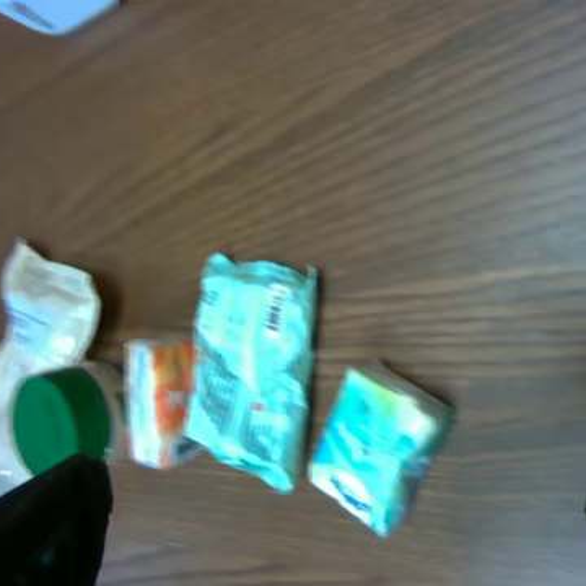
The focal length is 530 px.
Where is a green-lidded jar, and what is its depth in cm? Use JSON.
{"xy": [65, 417], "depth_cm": 29.6}
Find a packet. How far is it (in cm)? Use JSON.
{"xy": [254, 323], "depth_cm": 30.6}
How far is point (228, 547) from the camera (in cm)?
35.7
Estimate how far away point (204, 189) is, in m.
0.346
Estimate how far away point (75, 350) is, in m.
0.382
